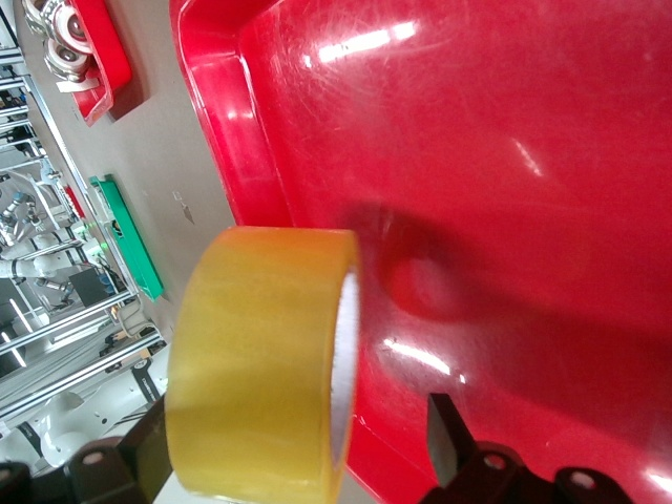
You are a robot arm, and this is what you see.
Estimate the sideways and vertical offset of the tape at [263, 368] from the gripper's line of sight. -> left 0.012 meters, up 0.031 meters
